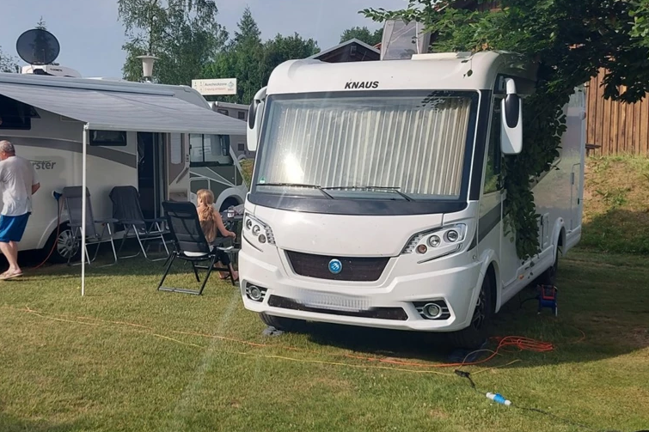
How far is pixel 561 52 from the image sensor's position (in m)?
7.32

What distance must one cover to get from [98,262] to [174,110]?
2.46 meters

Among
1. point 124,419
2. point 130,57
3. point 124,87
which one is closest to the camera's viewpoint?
point 124,419

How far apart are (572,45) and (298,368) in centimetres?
379

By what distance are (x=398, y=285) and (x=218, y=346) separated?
5.50ft

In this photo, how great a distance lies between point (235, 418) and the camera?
195 inches

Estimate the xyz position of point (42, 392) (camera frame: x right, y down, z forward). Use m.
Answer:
(-1.92, 1.20, 5.39)

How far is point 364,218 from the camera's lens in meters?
6.19

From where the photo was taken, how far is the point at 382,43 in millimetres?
8458

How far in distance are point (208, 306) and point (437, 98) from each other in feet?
11.1

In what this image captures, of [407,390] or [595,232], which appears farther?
[595,232]

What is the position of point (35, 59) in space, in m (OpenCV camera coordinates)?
(-4.51, -2.44, 12.36)

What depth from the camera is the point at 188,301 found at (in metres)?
8.51

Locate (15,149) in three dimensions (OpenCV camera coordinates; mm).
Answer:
(-4048, -868, 10366)

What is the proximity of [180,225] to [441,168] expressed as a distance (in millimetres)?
3659

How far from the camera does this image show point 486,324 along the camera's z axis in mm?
6703

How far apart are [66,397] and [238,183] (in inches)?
368

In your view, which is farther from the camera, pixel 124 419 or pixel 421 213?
pixel 421 213

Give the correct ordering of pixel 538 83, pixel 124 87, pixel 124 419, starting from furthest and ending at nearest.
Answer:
pixel 124 87 > pixel 538 83 > pixel 124 419

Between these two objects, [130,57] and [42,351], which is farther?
[130,57]

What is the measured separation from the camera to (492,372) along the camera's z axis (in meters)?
6.18

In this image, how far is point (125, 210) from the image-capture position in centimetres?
1169

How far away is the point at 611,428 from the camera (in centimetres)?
495
